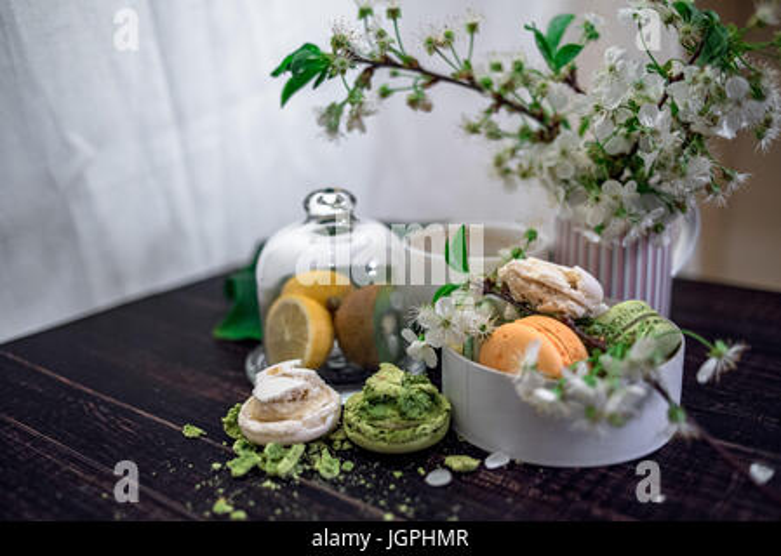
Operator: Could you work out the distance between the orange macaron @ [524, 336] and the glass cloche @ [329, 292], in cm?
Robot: 13.6
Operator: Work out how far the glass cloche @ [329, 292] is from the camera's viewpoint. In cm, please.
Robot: 59.2
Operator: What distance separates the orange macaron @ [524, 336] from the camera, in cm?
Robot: 49.6
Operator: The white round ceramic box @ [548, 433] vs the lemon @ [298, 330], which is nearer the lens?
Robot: white round ceramic box
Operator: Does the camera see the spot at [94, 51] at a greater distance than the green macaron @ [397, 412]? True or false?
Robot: True.
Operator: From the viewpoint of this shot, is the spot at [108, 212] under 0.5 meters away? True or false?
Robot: False.
